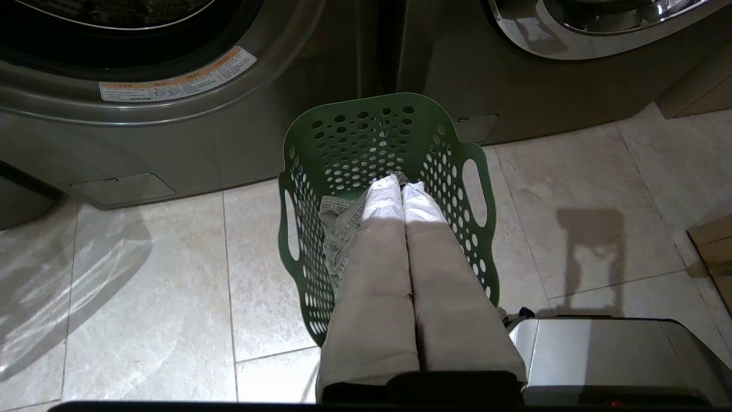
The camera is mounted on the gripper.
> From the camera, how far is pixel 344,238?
76.0 cm
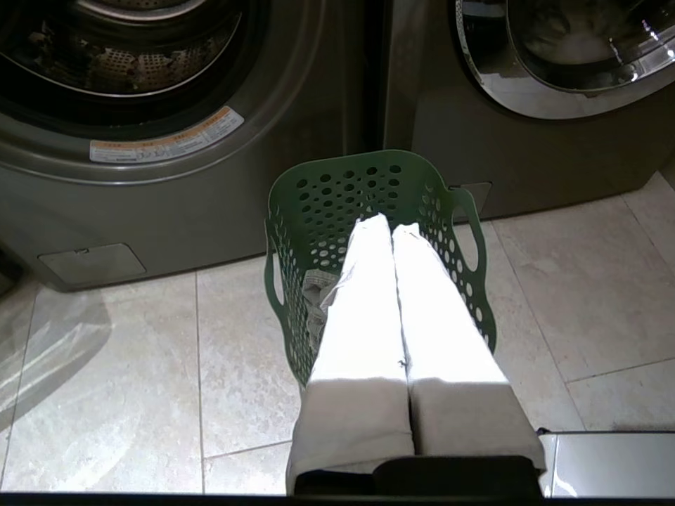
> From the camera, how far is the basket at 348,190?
81.1 cm
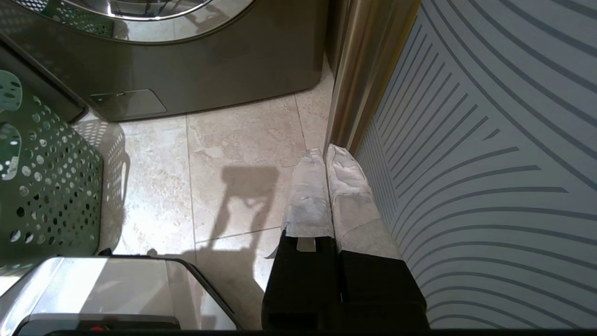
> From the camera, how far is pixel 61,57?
65.1 cm
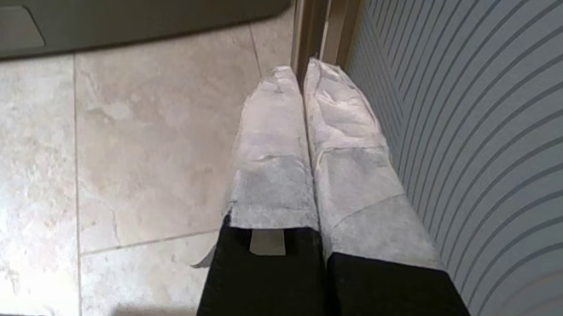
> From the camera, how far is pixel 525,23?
27.5 cm
